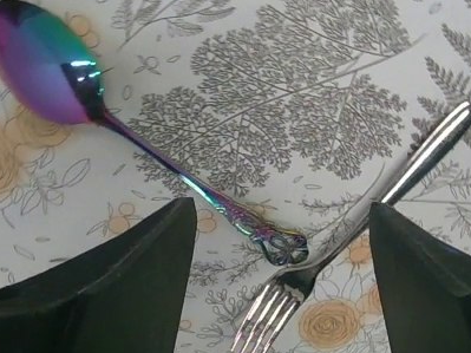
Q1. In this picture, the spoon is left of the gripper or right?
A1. left

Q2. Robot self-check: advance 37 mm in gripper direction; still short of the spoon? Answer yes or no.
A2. yes

